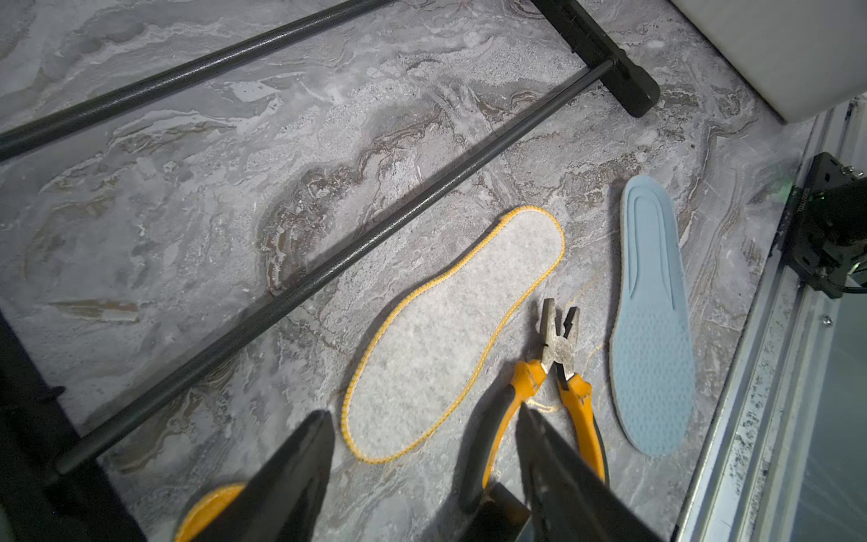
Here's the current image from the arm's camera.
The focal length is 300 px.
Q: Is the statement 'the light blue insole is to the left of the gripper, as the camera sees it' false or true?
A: False.
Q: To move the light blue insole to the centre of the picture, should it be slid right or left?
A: Left.
